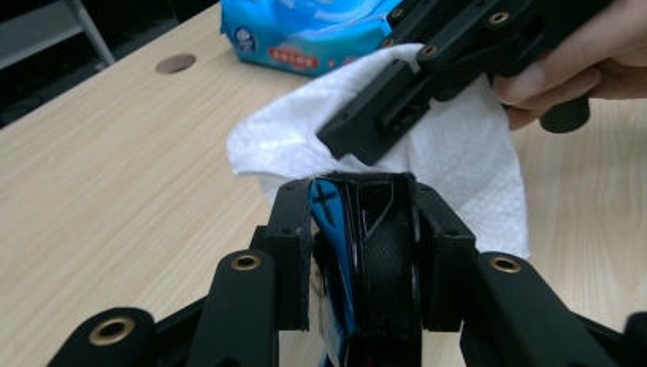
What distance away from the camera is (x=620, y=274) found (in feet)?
0.613

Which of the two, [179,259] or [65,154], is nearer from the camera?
[179,259]

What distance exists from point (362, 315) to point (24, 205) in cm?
32.1

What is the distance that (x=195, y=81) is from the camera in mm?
379

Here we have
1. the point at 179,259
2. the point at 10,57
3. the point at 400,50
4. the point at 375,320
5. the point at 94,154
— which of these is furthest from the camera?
the point at 10,57

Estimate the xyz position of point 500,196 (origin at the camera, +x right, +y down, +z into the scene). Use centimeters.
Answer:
(7.8, 0.6, 15.0)

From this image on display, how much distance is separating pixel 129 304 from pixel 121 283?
0.018 m

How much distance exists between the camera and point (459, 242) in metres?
0.065

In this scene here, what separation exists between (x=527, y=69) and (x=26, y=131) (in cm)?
44.0

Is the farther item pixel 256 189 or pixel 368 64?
pixel 256 189

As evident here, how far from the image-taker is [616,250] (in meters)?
0.197

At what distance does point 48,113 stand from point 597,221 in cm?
50.2

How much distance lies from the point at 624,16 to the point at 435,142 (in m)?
0.073

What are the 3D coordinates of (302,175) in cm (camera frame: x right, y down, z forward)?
(-0.7, -0.3, 11.8)

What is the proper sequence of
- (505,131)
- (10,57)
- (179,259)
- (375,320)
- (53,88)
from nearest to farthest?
1. (375,320)
2. (505,131)
3. (179,259)
4. (10,57)
5. (53,88)

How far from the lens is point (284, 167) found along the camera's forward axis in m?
0.117

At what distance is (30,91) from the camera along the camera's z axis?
6.135 feet

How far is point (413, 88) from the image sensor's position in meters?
0.117

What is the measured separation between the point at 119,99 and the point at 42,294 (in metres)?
0.229

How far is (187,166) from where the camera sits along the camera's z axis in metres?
0.284

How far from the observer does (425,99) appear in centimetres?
11.8

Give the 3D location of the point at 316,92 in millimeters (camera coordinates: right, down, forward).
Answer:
(-2, -31, 117)

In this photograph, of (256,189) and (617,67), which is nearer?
(617,67)
